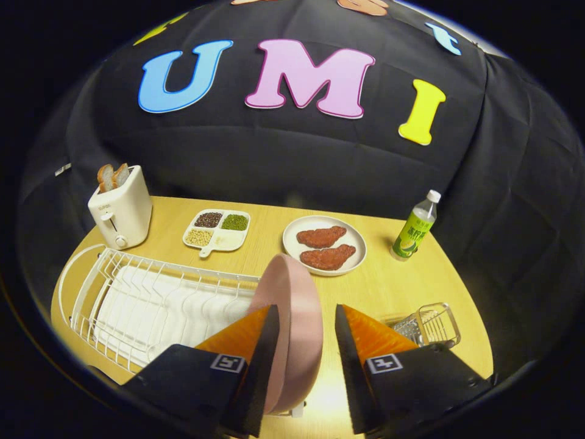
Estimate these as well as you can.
Who's farther from the camera here, the wooden table at (379, 287) or the spot at (181, 328)?
a) the wooden table at (379, 287)
b) the spot at (181, 328)
a
Next: depth of the spot at (441, 165) minus depth of the spot at (164, 117).
a) 0.02 m
b) 0.09 m
c) 0.04 m
d) 0.19 m
d
Depth of the spot at (451, 308) from the viewer?
a) 0.17 m
b) 0.31 m
c) 0.09 m
b
I want to know how far the spot at (301, 248) is from the camera.
a) 0.22 m
b) 0.44 m
c) 0.11 m
b
Range to the spot at (173, 125)?
a) 0.98 m
b) 0.46 m
c) 0.67 m
d) 0.31 m
b
